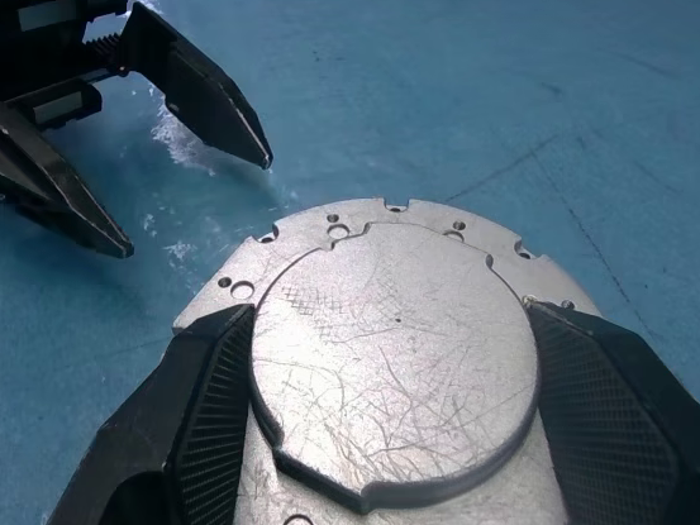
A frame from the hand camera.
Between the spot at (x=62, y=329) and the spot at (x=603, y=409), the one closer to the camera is the spot at (x=603, y=409).
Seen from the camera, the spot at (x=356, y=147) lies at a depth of 8.3 inches.
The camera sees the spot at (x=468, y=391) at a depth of 3.5 inches.
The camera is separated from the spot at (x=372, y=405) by 3.4 inches.
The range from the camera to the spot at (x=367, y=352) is 3.7 inches.
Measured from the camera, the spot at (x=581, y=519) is 3.1 inches away.
